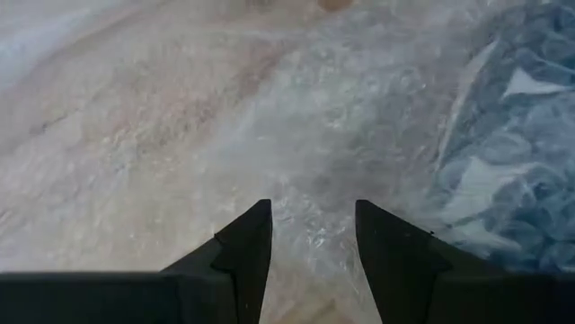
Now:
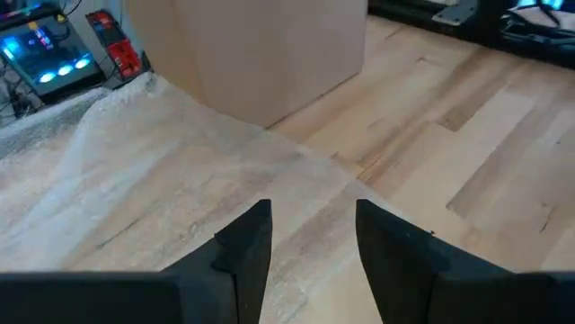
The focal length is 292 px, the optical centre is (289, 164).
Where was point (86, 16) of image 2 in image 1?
out of view
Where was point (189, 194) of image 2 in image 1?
[181, 67]
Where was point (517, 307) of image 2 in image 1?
on the gripper
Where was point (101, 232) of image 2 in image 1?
[39, 115]
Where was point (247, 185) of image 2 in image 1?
[279, 58]
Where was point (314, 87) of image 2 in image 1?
out of view
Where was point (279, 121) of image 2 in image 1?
out of view
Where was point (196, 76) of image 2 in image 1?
out of view
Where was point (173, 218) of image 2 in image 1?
[152, 101]
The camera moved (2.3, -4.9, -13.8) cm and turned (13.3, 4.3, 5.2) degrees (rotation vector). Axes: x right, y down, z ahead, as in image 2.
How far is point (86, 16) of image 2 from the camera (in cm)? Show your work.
Same point in image 1: out of view, so can't triangulate
Estimated depth: about 191.5 cm
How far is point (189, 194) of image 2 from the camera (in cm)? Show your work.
Same point in image 1: (181, 67)
Lens distortion: small
Without the rotation = (181, 67) rotated by (-13.3, -4.3, -5.2) degrees = (155, 147)
Shift in y = 147 - 194 = -47 px
Pixels from centre = 147 - 164 = -17 px
Depth = (focal length * move down - pixels from centre * move ahead) / shift = (292 * (-4.9) - (-17) * (-13.8)) / (-47) = (-1430.8 - 234.6) / (-47) = -1665.4 / (-47) = 35.4 cm
